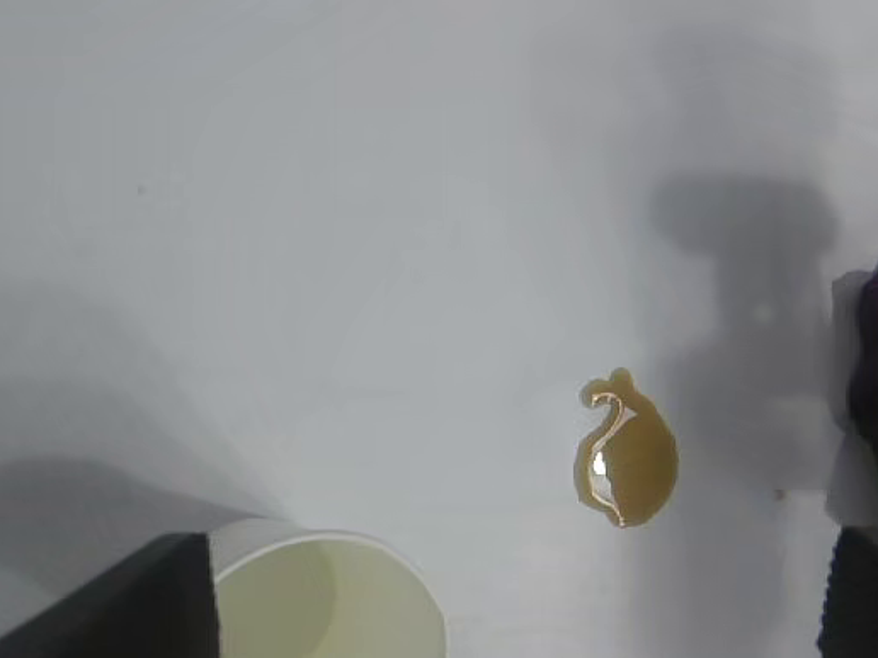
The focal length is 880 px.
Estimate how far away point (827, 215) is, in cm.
37.2
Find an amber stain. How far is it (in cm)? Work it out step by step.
Location: (627, 463)
Opposite edges: (626, 369), (626, 526)
Span in the image = 526 − 369 = 157 px
Actual span ≈ 5.9 cm
Depth = focal length × actual span / span in the image = 880 × 5.9 / 157 = 33.1 cm
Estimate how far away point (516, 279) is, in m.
0.31
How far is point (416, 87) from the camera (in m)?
0.29
